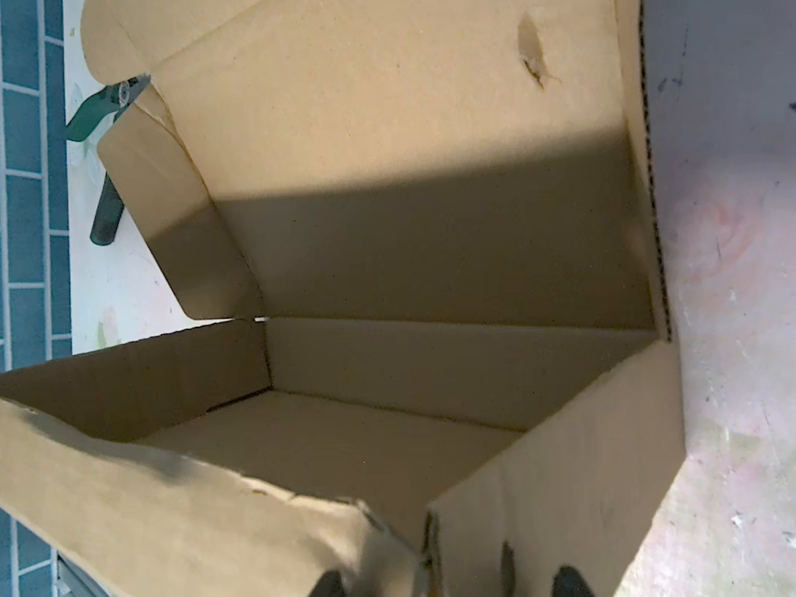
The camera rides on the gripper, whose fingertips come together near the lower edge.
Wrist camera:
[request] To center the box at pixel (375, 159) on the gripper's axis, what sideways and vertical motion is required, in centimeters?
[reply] Move the gripper 3.0 centimeters left and 4.3 centimeters up.
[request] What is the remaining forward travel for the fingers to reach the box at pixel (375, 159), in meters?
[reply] Approximately 0.162 meters.
